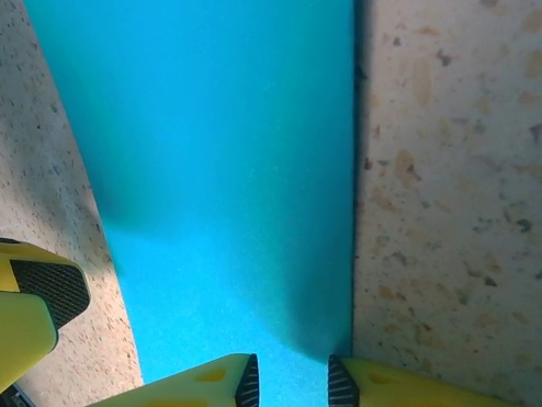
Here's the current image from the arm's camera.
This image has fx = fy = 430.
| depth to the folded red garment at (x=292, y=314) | Folded red garment not visible |
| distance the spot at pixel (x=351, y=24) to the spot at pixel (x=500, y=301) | 46 millimetres |
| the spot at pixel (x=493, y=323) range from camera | 63 millimetres |
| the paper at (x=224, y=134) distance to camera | 89 millimetres |
